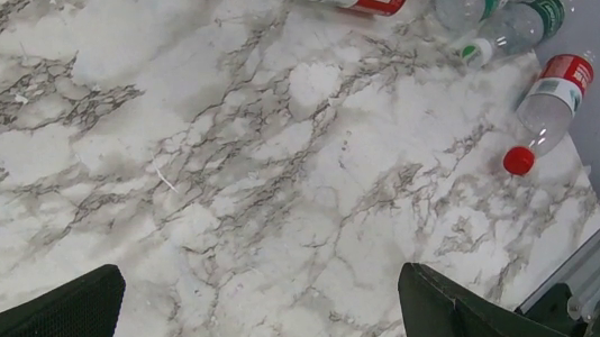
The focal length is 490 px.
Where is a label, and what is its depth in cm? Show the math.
Location: (564, 80)
Endpoints: (540, 76), (582, 96)
Size in pixels = sqrt((582 - 540)^2 + (96 - 76)^2) = 47 px
Real size: about 5.6 cm
Distance from the camera = focal length * real size / size in pixels = 490 * 5.6 / 47 = 58.4 cm
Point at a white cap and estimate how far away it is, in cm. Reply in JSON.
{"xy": [479, 49], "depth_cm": 55.6}
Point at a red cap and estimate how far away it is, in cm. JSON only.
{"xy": [518, 158], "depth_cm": 57.0}
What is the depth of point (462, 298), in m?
0.110
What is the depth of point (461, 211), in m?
0.561
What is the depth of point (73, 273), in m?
0.356
